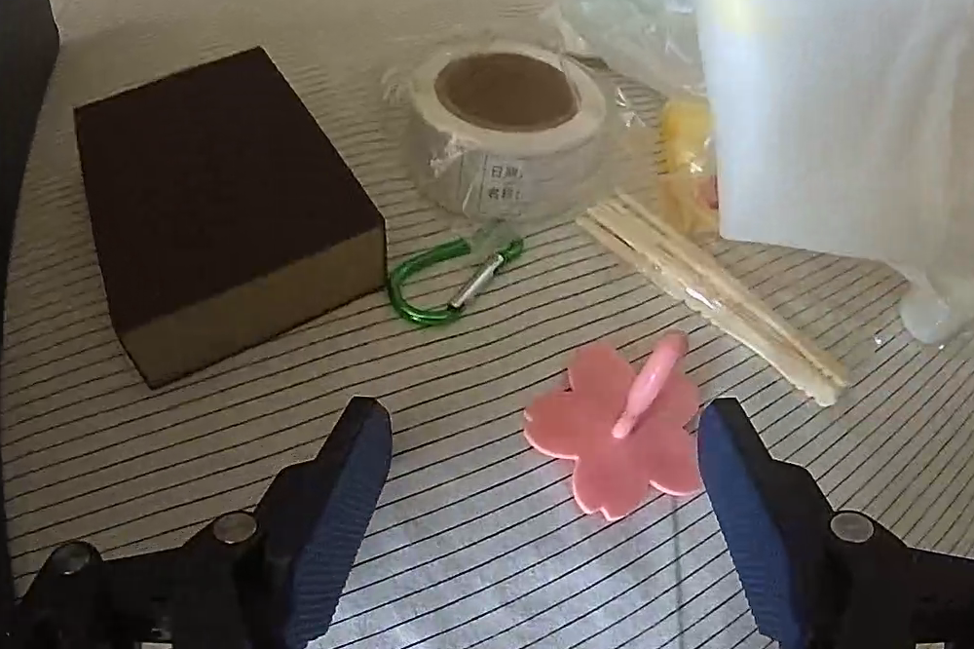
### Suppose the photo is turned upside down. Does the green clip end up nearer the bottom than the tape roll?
no

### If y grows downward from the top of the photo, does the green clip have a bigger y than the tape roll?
yes

